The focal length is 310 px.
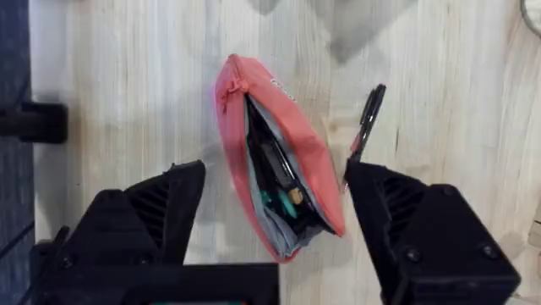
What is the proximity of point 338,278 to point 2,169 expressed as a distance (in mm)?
1392

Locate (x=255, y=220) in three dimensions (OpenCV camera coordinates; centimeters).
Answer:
(-1.9, 7.6, 32.5)

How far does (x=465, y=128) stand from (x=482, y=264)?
0.34 metres

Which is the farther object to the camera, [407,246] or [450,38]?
[450,38]

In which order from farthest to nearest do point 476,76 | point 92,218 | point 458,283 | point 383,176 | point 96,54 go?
point 476,76 > point 96,54 > point 383,176 > point 92,218 > point 458,283

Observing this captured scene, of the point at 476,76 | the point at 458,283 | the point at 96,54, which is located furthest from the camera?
the point at 476,76

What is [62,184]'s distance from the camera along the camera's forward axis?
378mm

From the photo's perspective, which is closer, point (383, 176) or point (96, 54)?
point (383, 176)

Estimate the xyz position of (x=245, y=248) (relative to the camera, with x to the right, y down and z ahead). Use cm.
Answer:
(-3.7, 12.9, 39.8)

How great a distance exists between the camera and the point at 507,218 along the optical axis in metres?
0.42

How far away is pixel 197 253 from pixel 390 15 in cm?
38.6

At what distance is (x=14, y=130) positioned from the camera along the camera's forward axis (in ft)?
1.03

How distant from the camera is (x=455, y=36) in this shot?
393 millimetres

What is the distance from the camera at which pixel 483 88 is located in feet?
1.31

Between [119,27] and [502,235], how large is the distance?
1.838 ft

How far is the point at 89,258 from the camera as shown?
0.12 m

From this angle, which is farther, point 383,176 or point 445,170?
point 445,170

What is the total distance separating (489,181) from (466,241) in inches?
13.68

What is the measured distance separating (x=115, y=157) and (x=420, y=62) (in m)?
0.40

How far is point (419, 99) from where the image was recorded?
39.7cm

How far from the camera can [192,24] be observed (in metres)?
0.37

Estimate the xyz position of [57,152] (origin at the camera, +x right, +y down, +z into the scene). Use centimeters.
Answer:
(-26.2, 0.6, 37.5)

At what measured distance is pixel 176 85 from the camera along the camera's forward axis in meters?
0.38
